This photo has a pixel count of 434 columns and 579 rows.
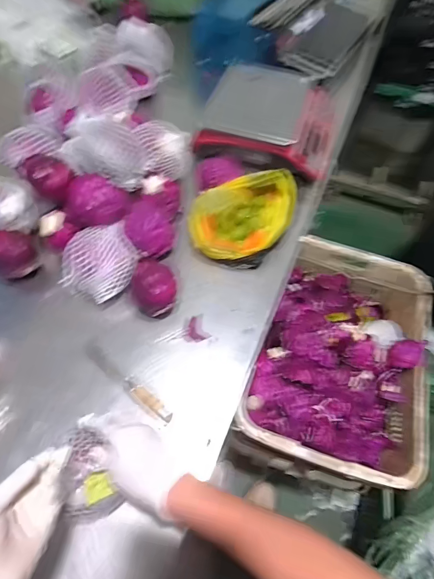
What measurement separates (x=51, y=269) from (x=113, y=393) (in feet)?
0.919

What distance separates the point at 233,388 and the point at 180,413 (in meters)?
0.098

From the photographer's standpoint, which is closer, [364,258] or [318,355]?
[318,355]

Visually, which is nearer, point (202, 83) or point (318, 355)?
point (318, 355)

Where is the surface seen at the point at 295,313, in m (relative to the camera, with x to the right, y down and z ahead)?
(0.197, 0.061, 0.881)

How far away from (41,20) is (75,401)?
3.655 ft

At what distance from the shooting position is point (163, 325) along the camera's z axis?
25.51 inches

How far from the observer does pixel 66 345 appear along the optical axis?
628mm

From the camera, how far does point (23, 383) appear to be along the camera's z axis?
59.2cm

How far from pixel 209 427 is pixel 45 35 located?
3.953 ft

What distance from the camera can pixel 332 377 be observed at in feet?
2.737

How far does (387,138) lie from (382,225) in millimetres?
643

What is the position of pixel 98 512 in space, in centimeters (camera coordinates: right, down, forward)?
(-14.6, 27.3, 43.0)

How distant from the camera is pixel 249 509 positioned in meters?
0.337

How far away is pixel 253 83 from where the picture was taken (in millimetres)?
879

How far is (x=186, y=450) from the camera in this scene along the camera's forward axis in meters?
0.557

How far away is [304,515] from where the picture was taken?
4.002 feet

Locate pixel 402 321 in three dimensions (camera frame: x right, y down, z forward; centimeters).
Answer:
(55.6, 9.6, 104.7)

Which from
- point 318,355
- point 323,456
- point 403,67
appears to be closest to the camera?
point 323,456

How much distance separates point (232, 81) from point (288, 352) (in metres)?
0.681

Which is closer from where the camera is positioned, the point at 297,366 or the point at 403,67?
the point at 297,366

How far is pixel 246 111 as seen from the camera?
0.912 m

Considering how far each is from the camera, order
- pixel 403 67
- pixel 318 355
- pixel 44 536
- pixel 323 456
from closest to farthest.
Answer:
1. pixel 44 536
2. pixel 323 456
3. pixel 318 355
4. pixel 403 67
